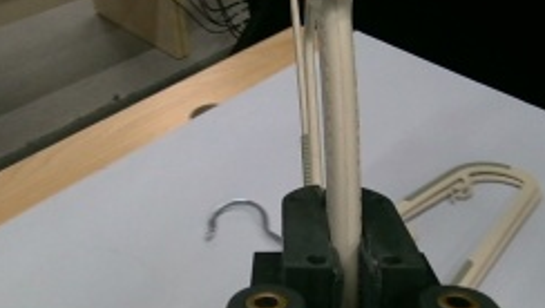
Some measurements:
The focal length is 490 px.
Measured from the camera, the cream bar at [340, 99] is 8.5 centimetres away.
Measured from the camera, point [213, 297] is 36.1 centimetres away.
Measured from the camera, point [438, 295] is 6.9 centimetres away.
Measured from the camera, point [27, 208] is 46.2 centimetres away.
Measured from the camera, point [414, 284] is 7.4 centimetres away.
